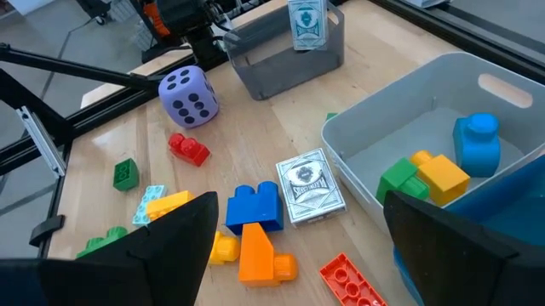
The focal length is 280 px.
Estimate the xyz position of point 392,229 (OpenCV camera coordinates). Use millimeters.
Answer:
(43, 27, 99)

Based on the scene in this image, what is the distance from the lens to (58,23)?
13.049 feet

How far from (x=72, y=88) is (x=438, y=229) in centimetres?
336.7

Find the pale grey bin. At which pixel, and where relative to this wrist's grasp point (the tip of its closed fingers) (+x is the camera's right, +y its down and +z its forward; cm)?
(400, 135), offset (15.6, -4.3, 25.0)

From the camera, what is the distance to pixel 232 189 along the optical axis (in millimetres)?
392

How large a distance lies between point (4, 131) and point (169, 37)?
73.72 inches

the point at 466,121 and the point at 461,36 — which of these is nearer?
the point at 466,121

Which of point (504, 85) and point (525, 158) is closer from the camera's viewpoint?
point (525, 158)

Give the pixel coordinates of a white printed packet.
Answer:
[310,186]

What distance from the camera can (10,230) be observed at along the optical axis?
1.81m

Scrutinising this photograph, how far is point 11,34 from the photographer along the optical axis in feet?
13.79

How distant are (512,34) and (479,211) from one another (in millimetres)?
1896

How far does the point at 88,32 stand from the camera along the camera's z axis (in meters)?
3.62

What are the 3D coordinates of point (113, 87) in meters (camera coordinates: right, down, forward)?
(-0.404, -0.168, 0.689)

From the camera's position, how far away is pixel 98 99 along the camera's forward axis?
68.3 cm

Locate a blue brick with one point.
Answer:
(255, 205)

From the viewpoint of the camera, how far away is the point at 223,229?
1.173 ft

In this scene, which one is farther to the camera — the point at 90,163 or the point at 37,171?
the point at 37,171

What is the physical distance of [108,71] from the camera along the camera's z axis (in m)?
0.55

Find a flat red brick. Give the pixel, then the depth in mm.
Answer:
[349, 280], 264 mm

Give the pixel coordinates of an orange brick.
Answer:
(255,253)

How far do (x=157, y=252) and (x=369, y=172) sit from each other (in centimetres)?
31.5
